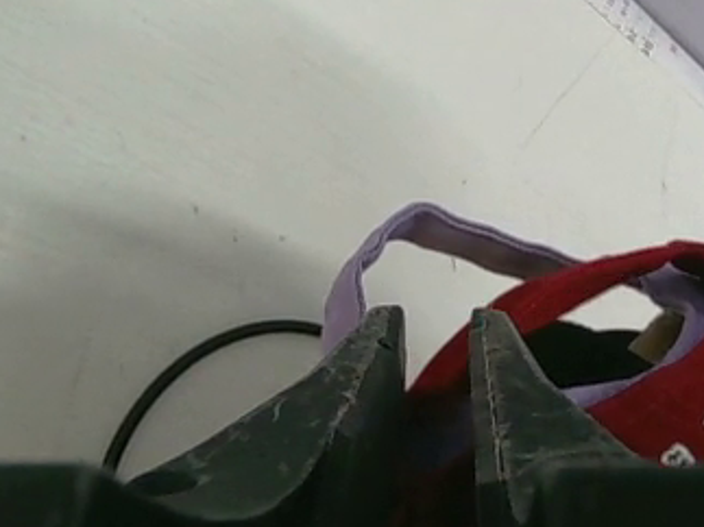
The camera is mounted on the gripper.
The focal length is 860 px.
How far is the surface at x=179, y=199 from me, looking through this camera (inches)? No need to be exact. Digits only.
13
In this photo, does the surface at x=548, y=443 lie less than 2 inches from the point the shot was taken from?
No.
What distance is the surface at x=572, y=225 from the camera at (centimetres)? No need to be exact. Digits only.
45
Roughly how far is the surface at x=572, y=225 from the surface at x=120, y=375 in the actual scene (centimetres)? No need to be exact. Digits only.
25
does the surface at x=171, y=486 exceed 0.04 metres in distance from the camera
Yes.
